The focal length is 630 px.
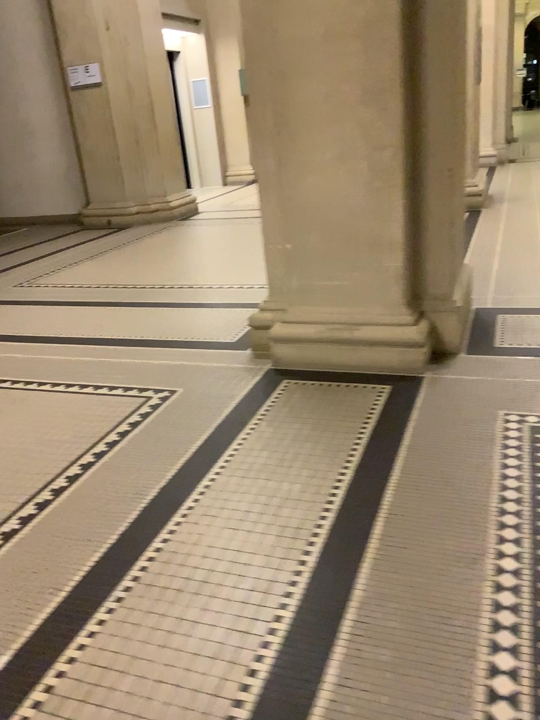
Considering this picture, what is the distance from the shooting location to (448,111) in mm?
2538

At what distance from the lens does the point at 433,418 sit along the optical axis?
7.73 feet

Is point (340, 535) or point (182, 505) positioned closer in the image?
point (340, 535)

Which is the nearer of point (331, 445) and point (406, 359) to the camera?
point (331, 445)

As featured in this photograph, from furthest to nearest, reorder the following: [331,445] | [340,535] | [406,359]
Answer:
[406,359] → [331,445] → [340,535]

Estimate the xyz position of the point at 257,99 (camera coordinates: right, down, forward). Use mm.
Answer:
(-55, -1130, 2736)

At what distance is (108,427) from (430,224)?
1.60 meters

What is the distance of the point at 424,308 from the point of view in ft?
9.47

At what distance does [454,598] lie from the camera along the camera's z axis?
1507 millimetres

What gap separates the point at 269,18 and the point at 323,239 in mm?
914

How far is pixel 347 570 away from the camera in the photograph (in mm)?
1634

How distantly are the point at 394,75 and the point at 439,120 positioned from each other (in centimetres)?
25

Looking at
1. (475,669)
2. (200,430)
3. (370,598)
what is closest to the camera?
(475,669)

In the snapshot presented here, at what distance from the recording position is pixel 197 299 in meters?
4.19

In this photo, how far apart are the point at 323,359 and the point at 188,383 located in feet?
2.04

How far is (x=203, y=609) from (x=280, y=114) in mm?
1977

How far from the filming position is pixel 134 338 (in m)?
3.58

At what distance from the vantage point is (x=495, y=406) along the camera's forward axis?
241 centimetres

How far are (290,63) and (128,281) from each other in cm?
264

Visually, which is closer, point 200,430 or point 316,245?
point 200,430

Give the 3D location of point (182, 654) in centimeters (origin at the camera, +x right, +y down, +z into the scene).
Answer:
(-20, 66, 143)

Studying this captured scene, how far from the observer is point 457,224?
2796 millimetres

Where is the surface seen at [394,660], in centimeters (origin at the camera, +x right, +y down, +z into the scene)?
(26, 64, 135)
